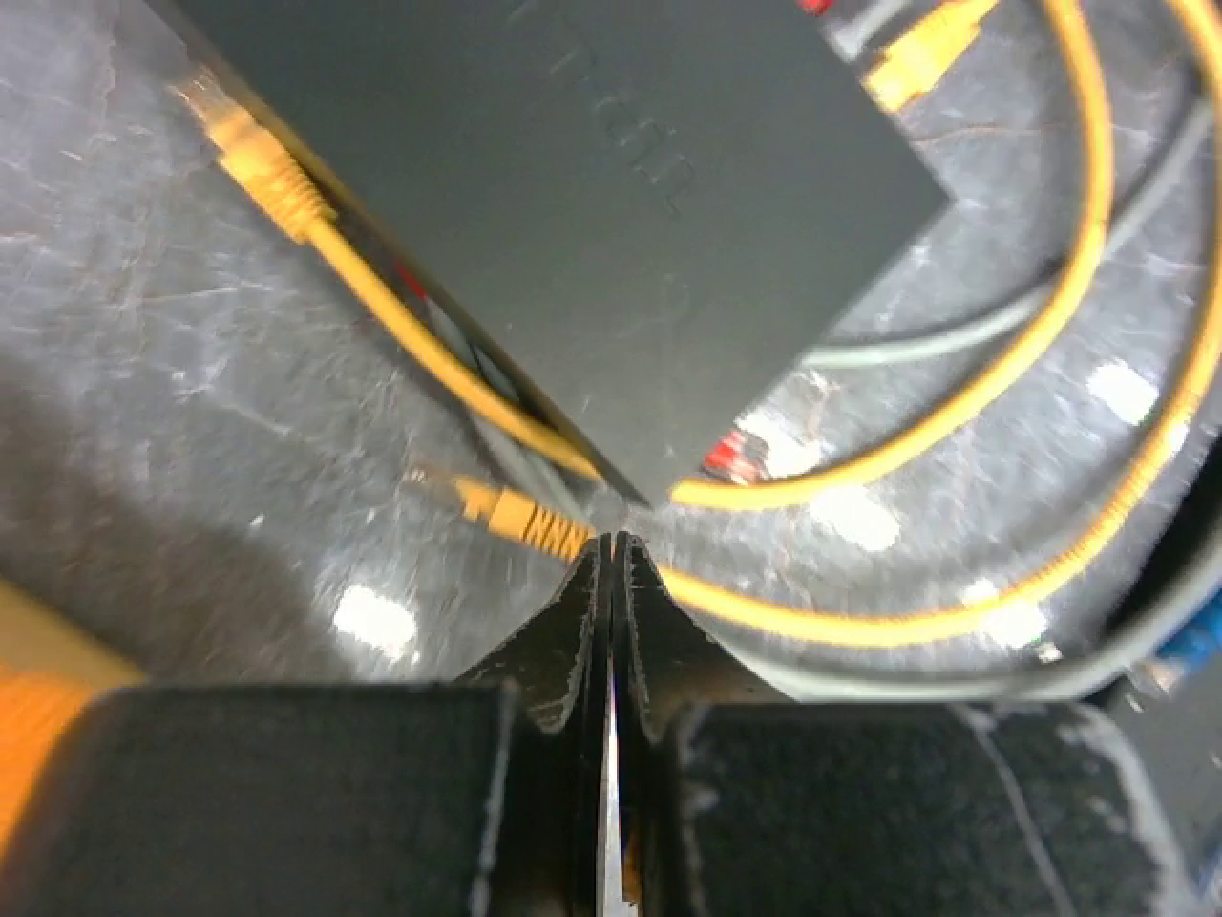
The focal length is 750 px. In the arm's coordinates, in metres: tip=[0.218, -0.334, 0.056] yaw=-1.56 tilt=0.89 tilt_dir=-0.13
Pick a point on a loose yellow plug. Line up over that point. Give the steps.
Loose yellow plug: at (506, 512)
Where the gripper would land: (590, 537)
Offset right in the picture ≈ -0.021 m
Offset up in the picture ≈ 0.008 m
Picture right, in the arm's axes = (cos(yaw), sin(yaw)) = (cos(-1.56), sin(-1.56)) = (0.011, -1.000)
Picture up, in the arm's axes = (-sin(yaw), cos(yaw)) = (1.000, 0.011)
Move = offset right · picture right + offset up · picture up = -0.021 · (0.011, -1.000) + 0.008 · (1.000, 0.011) = (0.008, 0.021) m
Goal = tip + move = (0.218, -0.334) + (0.008, 0.021) = (0.226, -0.313) m
Length of the move = √(0.008² + 0.021²) = 0.022 m
Lined up already (within 0.02 m)? 0.022 ≥ 0.02, so no
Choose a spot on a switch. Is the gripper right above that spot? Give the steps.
Switch: at (573, 172)
Where the gripper would land: (590, 537)
Offset right in the picture ≈ -0.007 m
Offset up in the picture ≈ 0.076 m
Picture right, in the arm's axes = (cos(yaw), sin(yaw)) = (cos(-1.56), sin(-1.56)) = (0.011, -1.000)
Picture up, in the arm's axes = (-sin(yaw), cos(yaw)) = (1.000, 0.011)
Move = offset right · picture right + offset up · picture up = -0.007 · (0.011, -1.000) + 0.076 · (1.000, 0.011) = (0.076, 0.008) m
Goal = tip + move = (0.218, -0.334) + (0.076, 0.008) = (0.294, -0.326) m
Length of the move = √(0.076² + 0.008²) = 0.076 m
Lined up (within 0.02 m)? 0.076 ≥ 0.02, so no
